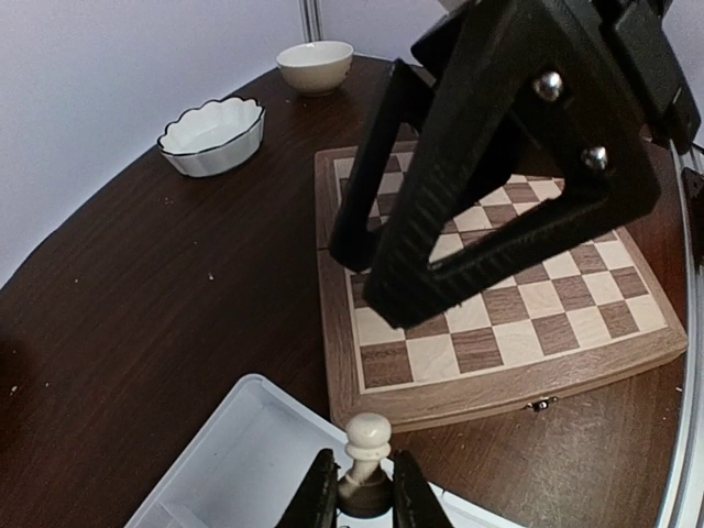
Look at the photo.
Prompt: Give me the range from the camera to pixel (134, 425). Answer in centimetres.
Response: 23.2 cm

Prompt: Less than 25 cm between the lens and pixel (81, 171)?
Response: nope

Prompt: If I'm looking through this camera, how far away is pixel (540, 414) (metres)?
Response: 0.224 m

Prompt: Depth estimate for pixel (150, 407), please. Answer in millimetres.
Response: 242 mm

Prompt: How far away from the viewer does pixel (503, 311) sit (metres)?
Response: 0.249 m

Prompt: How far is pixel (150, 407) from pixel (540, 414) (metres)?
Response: 0.289 m

